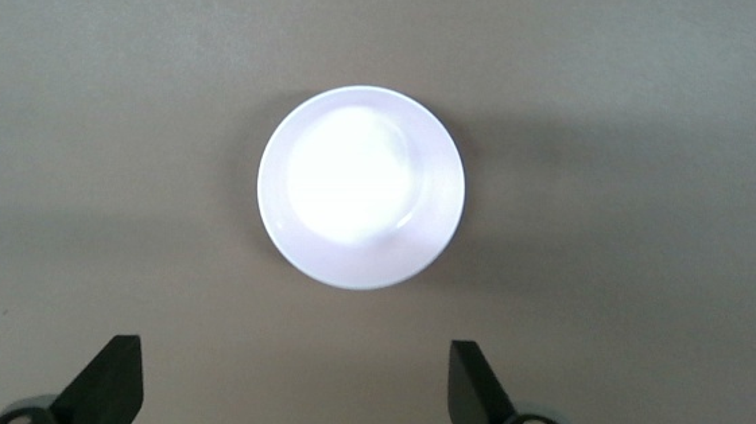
(1) I'd like to know the width of the white bowl. In mm, please.
Solution: 121 mm
(2) How far off is the white bowl from whoever took this picture in mm?
Solution: 344 mm
